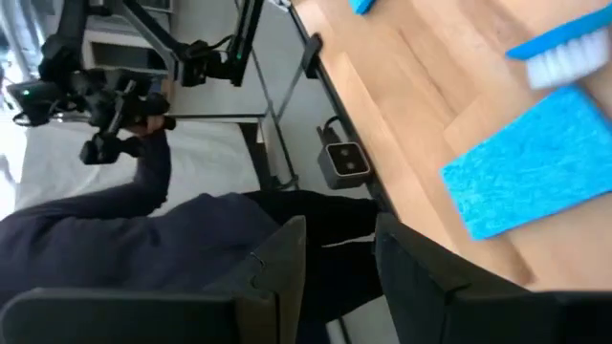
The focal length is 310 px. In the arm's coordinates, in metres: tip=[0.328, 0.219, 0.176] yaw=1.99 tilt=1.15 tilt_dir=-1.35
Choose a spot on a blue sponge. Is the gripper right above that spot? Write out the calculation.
Blue sponge: pixel (536, 170)
Spot straight below the gripper: (572, 186)
Error right in the image: about -0.018 m
Error up in the image: about 0.007 m
Image right, in the arm's axes = (cos(yaw), sin(yaw)) = (cos(1.99), sin(1.99)) = (-0.407, 0.913)
Image up, in the arm's axes = (-sin(yaw), cos(yaw)) = (-0.913, -0.407)
Move = error right * image right + error up * image up = -0.018 * (-0.407, 0.913) + 0.007 * (-0.913, -0.407) = (0.001, -0.019) m
New position = tip + move = (0.328, 0.219) + (0.001, -0.019) = (0.329, 0.200) m
Length of the move = sqrt(0.001^2 + (-0.019)^2) = 0.019 m
Lined up (within 0.02 m)? 0.019 < 0.02, so yes
